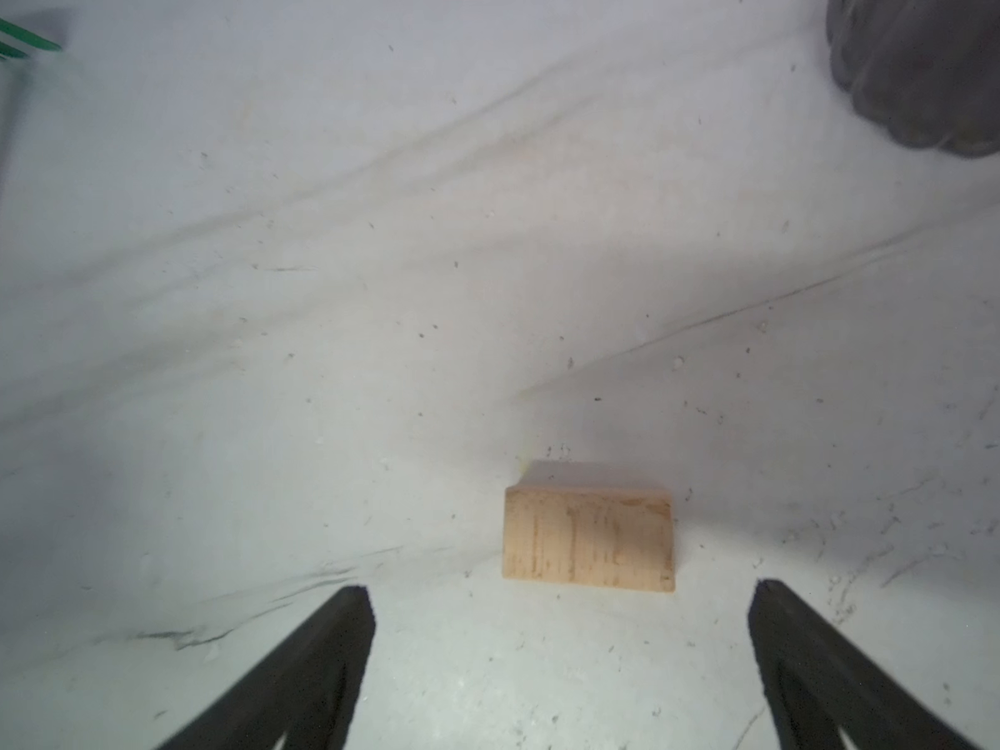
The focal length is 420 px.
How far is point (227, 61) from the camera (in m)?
0.244
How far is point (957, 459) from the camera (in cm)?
13.8
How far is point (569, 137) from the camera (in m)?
0.188
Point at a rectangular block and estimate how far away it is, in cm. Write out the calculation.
Location: (589, 542)
Edge pixels: (503, 535), (673, 540)
Size in the image = sqrt((673 - 503)^2 + (540 - 535)^2) = 170 px
Physical size: about 5.9 cm
Distance = focal length * physical size / size in the image = 420 * 5.9 / 170 = 14.6 cm
